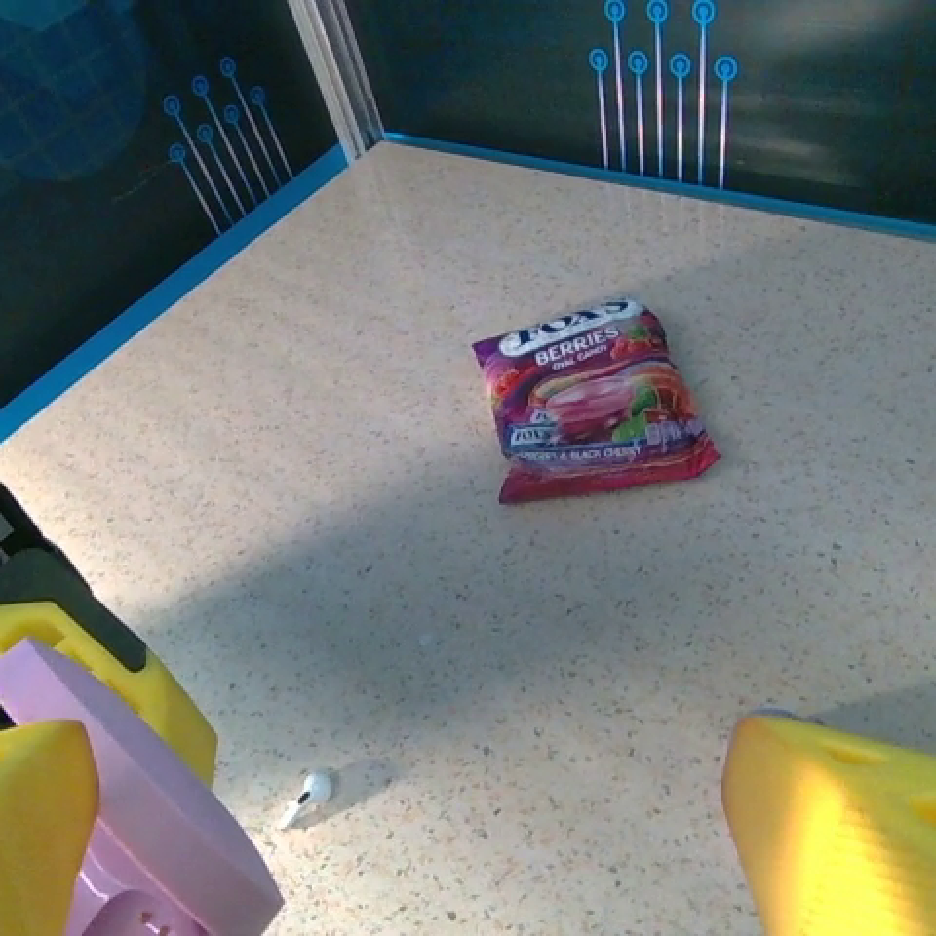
If someone behind the camera can't find the white earbud at [318, 784], should I say check to the right or left of the snack packet at [595, 410]?
left
Imagine looking back at the camera from the far side of the scene. Would the white earbud at [318, 784] be on your left or right compared to the snack packet at [595, 410]?
right
